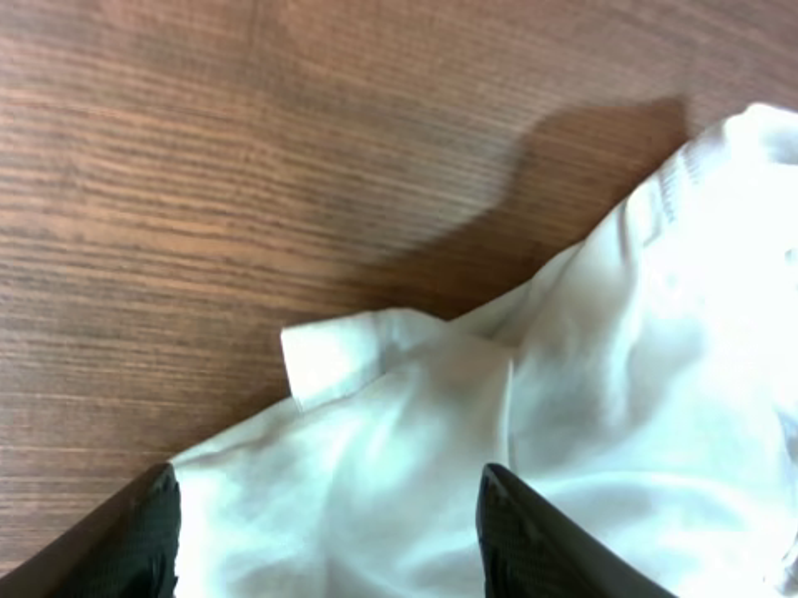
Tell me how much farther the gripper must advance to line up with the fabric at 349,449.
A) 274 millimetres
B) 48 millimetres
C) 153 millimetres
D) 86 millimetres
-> B
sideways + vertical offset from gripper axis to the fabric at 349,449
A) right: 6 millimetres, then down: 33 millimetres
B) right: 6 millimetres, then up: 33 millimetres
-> A
